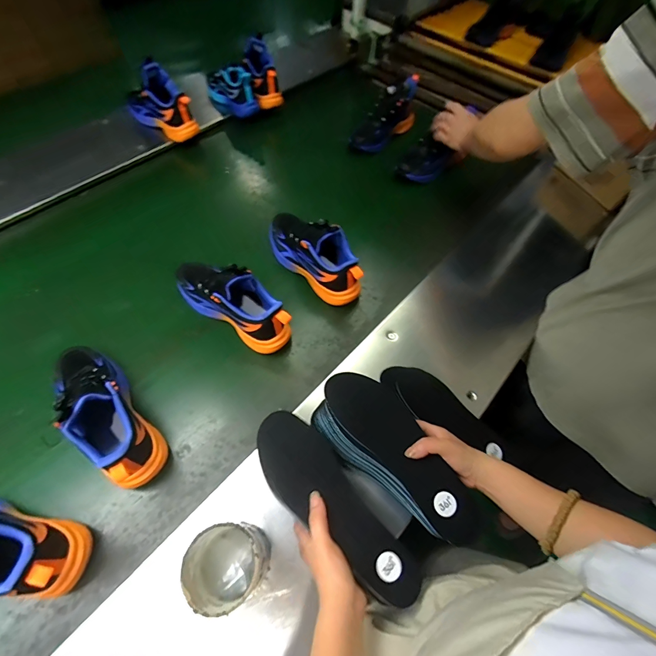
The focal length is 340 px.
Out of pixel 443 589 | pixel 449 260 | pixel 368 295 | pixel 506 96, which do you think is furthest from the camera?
pixel 506 96

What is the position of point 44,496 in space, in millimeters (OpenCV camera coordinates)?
(-429, 256, 519)

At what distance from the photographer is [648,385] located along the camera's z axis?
46.0cm

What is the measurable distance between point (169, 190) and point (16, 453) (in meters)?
0.782

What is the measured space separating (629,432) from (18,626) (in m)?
0.858

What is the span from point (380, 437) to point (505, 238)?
36.32 inches

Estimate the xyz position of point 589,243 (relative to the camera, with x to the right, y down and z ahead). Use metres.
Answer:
(0.821, -0.267, 1.076)

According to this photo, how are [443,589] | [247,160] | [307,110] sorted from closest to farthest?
[443,589], [247,160], [307,110]

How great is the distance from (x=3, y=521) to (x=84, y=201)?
839mm

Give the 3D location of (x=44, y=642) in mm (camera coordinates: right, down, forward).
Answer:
(-350, 388, 423)

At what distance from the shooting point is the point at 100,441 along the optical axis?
52.9 cm

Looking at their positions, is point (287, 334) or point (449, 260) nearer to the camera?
point (287, 334)

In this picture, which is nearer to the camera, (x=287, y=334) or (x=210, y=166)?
(x=287, y=334)

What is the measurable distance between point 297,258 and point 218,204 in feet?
1.663

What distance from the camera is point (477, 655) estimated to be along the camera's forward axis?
0.215 m

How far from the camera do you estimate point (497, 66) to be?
1534mm

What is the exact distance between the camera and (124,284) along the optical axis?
71.2cm

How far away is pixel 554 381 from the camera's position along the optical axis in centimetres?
57.1

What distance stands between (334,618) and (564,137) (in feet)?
2.226

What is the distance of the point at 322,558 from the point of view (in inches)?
14.36

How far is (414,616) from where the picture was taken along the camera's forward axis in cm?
37.3

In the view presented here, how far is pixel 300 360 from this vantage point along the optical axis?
2.131 feet

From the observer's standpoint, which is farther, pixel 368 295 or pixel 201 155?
pixel 201 155
